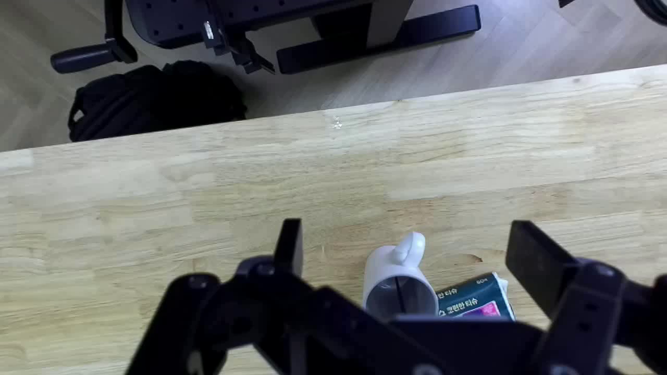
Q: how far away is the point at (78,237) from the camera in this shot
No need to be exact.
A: approx. 0.57 metres
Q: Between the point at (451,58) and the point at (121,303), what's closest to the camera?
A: the point at (121,303)
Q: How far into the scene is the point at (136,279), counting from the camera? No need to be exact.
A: approx. 0.57 metres
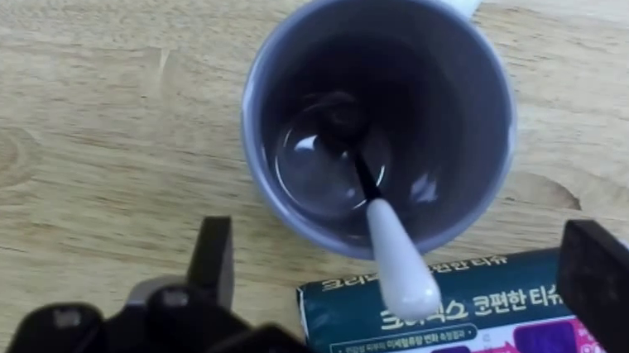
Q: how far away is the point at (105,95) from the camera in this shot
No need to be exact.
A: approx. 0.30 metres
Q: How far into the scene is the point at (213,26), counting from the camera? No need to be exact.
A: approx. 0.31 metres
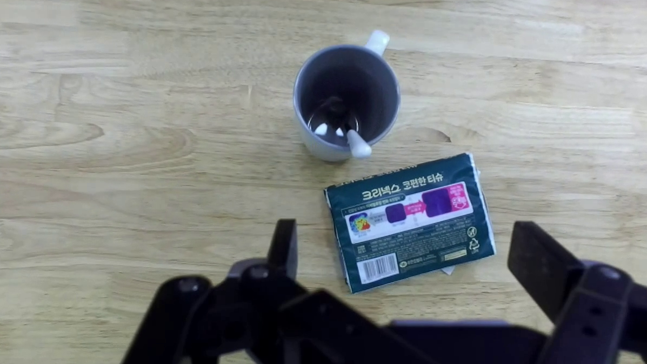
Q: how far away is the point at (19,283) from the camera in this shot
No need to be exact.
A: approx. 0.40 metres
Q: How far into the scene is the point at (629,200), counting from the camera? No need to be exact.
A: approx. 0.45 metres
